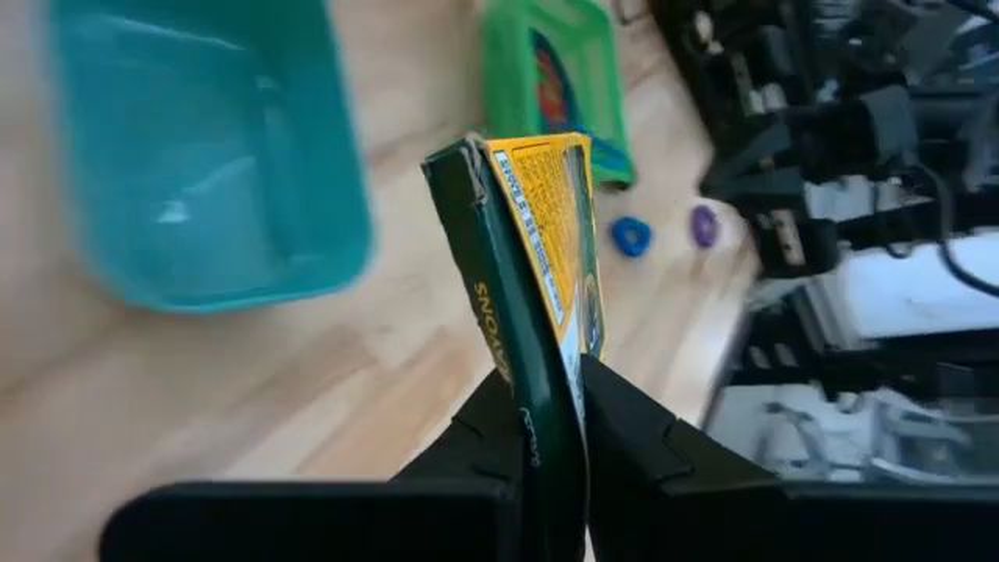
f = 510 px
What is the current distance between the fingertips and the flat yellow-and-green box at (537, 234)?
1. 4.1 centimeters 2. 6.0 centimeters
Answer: 1
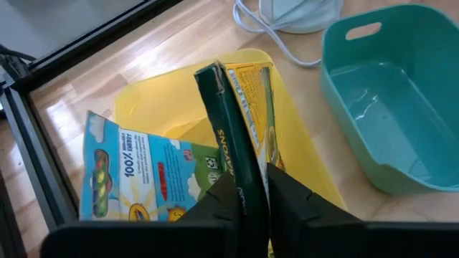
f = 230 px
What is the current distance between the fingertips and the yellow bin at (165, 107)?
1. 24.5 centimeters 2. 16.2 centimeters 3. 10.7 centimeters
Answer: 2
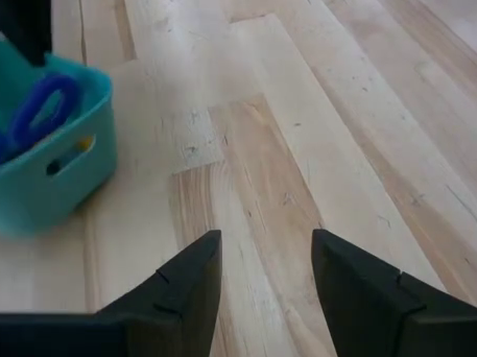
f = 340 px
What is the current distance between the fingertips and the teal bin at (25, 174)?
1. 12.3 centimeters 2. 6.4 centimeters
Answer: 1
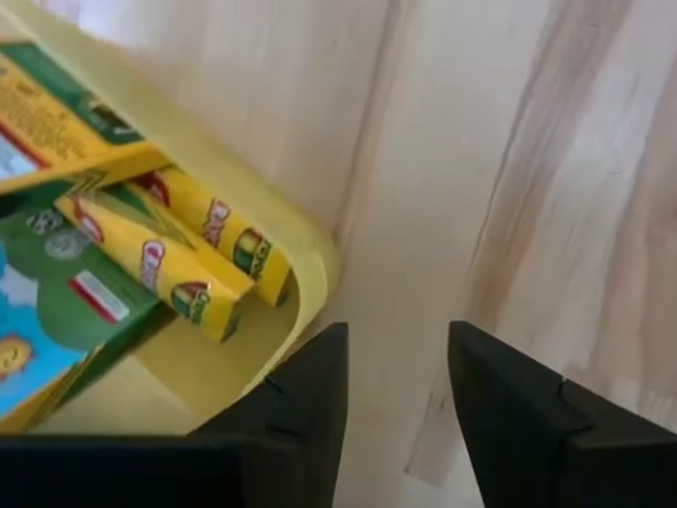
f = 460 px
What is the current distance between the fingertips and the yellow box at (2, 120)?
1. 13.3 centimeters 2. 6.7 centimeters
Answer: 1
